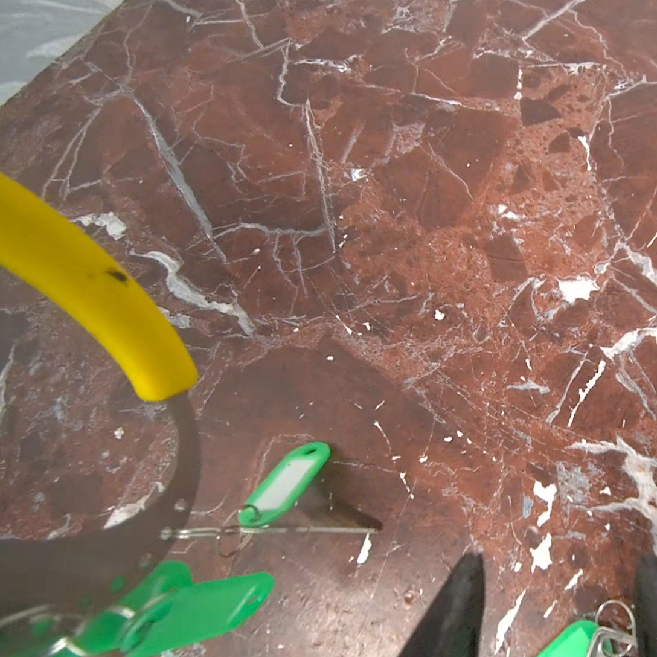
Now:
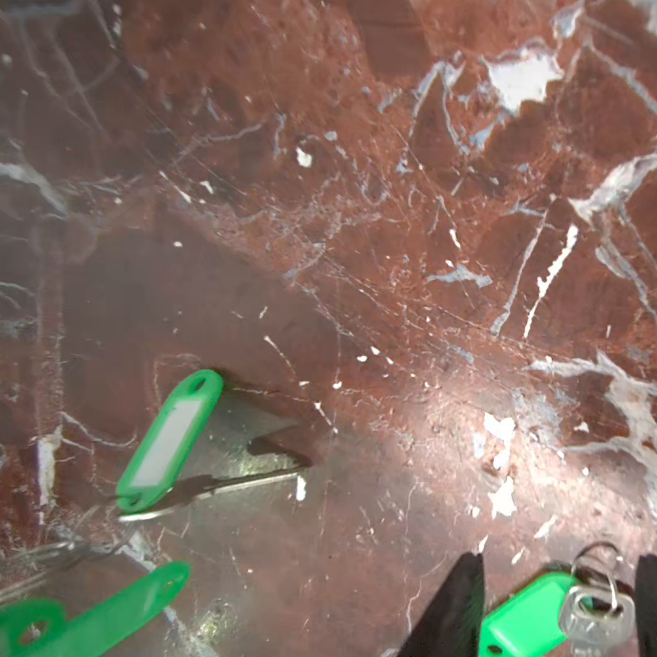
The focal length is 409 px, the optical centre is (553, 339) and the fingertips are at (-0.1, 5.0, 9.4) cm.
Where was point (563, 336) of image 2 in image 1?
[594, 426]
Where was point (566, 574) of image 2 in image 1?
[590, 622]
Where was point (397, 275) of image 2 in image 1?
[485, 384]
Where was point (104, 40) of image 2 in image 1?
[330, 248]
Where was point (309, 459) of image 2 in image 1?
[381, 523]
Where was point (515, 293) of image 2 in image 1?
[564, 398]
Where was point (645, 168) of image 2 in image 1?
[643, 334]
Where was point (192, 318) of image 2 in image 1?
[320, 407]
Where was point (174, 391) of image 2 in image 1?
[288, 458]
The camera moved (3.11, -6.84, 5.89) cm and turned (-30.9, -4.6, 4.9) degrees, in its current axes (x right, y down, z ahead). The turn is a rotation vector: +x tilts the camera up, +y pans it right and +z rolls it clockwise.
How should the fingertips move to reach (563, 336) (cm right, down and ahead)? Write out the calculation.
Match in image 1: (594, 426)
Lens distortion: small
With the camera's turn undone = (594, 426) rotated by (30.9, 4.6, -4.9) degrees = (628, 193)
Disparity in y = 193 - 336 = -143 px
Pixels from centre = 193 - 339 = -146 px
Depth = (focal length · move down - pixels from centre · move ahead) / disparity = (409 · (-6.84) - (-146) · 5.89) / (-143) = (-2797.56 - (-859.94)) / (-143) = -1937.62 / (-143) = 13.5 cm
Right of the camera = (x - centre x) · depth / focal length = (563 - 553) · 13.5 / 409 = 0.3 cm
Down from the camera = (y - centre y) · depth / focal length = (336 - 339) · 13.5 / 409 = -0.1 cm
From the fingertips = (right, down, depth) - fingertips = (0.3, -0.1, 13.5) - (-0.1, 5.0, 9.4) = (0.4, -5.1, 4.1) cm
Between the fingers? no
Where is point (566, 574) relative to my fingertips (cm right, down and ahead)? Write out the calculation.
Match in image 1: (590, 622)
Lens distortion: small
With the camera's turn undone = (590, 622) rotated by (30.9, 4.6, -4.9) degrees = (626, 363)
Disparity in y = 363 - 574 = -211 px
Pixels from centre = 363 - 339 = 24 px
Depth = (focal length · move down - pixels from centre · move ahead) / disparity = (409 · (-6.84) - 24 · 5.89) / (-211) = (-2797.56 - 141.36) / (-211) = -2938.92 / (-211) = 13.9 cm
Right of the camera ≈ 0.4 cm
Down from the camera ≈ 7.5 cm
From the fingertips = (right, down, depth) - fingertips = (0.4, 7.5, 13.9) - (-0.1, 5.0, 9.4) = (0.5, 2.5, 4.5) cm
Between the fingers? no
